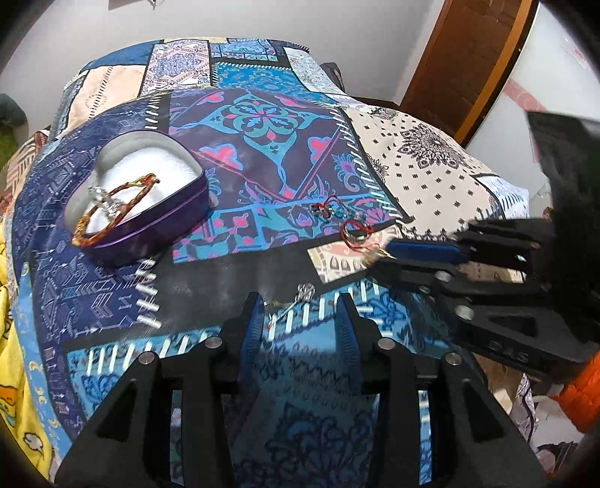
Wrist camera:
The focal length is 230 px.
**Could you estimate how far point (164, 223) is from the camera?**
11.3 cm

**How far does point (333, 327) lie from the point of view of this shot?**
12.1 cm

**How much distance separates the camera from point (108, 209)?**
9.9 cm

